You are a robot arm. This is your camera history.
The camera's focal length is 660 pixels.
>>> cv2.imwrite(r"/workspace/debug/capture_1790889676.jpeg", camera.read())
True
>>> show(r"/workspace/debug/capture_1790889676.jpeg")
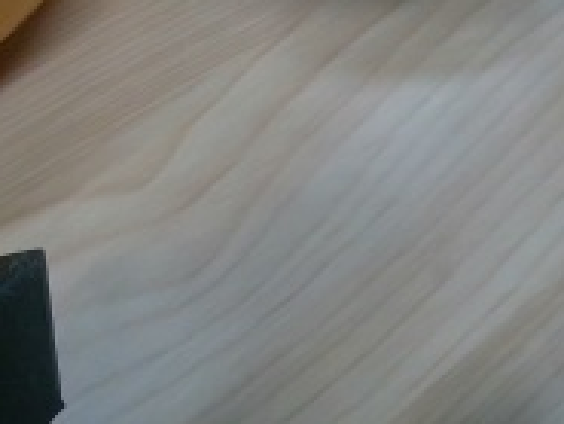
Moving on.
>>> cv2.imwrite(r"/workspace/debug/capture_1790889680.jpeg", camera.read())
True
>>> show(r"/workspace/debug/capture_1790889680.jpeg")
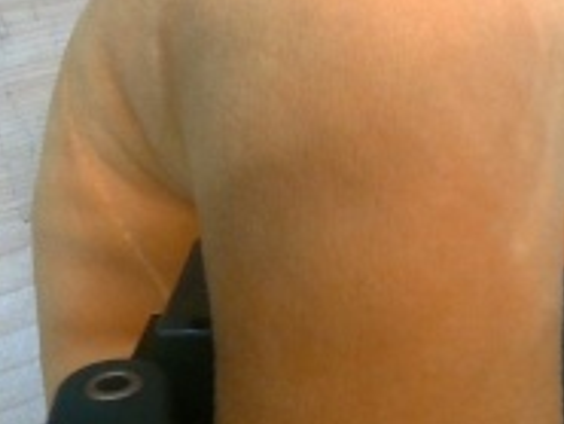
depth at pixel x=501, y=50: 6.9 cm
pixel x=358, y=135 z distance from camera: 6.6 cm
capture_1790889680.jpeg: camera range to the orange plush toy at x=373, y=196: 6.6 cm
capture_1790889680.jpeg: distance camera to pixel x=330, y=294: 6.7 cm
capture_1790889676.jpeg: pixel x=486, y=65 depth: 15.9 cm
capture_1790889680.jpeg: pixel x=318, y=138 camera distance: 6.7 cm
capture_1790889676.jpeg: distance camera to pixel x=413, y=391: 12.4 cm
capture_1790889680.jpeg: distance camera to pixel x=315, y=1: 6.8 cm
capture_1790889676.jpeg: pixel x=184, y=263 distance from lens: 13.9 cm
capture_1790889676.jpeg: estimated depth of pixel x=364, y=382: 12.5 cm
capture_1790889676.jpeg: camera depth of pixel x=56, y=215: 14.6 cm
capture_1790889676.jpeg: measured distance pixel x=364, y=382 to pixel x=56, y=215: 7.5 cm
